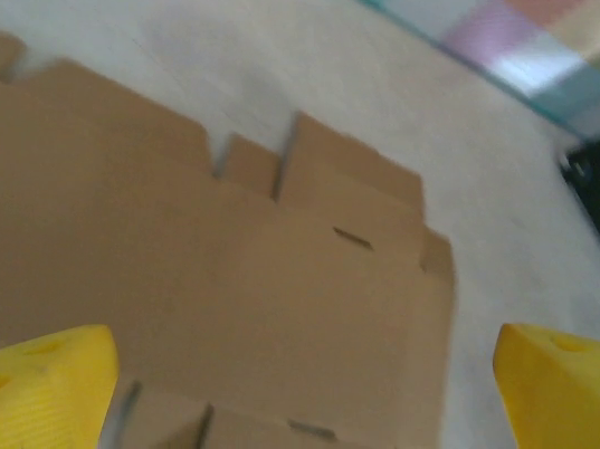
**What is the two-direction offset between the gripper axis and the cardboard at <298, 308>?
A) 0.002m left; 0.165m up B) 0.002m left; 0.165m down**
B) 0.002m left; 0.165m down

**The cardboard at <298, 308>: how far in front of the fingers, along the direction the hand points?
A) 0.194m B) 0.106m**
A) 0.194m

